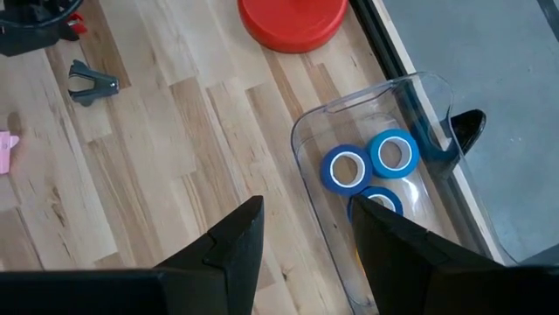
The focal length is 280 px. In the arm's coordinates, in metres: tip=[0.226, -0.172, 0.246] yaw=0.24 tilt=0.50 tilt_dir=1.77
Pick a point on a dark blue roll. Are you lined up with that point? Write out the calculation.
Dark blue roll: at (350, 151)
Going straight down, the gripper lands at: (288, 201)
Error right in the picture ≈ 0.075 m
Error up in the picture ≈ 0.059 m
Picture right, in the arm's axes = (cos(yaw), sin(yaw)) = (cos(0.24), sin(0.24)) = (0.971, 0.238)
Picture up, in the arm's axes = (-sin(yaw), cos(yaw)) = (-0.238, 0.971)
Move = error right × picture right + error up × picture up = 0.075 × (0.971, 0.238) + 0.059 × (-0.238, 0.971) = (0.059, 0.075) m
Target = tip + move = (0.226, -0.172) + (0.059, 0.075) = (0.285, -0.097) m
Length of the move = √(0.059² + 0.075²) = 0.095 m
Lined up (within 0.02 m)? 0.095 ≥ 0.02, so no
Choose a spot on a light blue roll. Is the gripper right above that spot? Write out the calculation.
Light blue roll: at (396, 136)
Going straight down, the gripper lands at: (288, 201)
Error right in the picture ≈ 0.133 m
Error up in the picture ≈ 0.079 m
Picture right, in the arm's axes = (cos(yaw), sin(yaw)) = (cos(0.24), sin(0.24)) = (0.971, 0.238)
Picture up, in the arm's axes = (-sin(yaw), cos(yaw)) = (-0.238, 0.971)
Move = error right × picture right + error up × picture up = 0.133 × (0.971, 0.238) + 0.079 × (-0.238, 0.971) = (0.110, 0.108) m
Target = tip + move = (0.226, -0.172) + (0.110, 0.108) = (0.336, -0.064) m
Length of the move = √(0.110² + 0.108²) = 0.154 m
Lined up (within 0.02 m)? 0.154 ≥ 0.02, so no
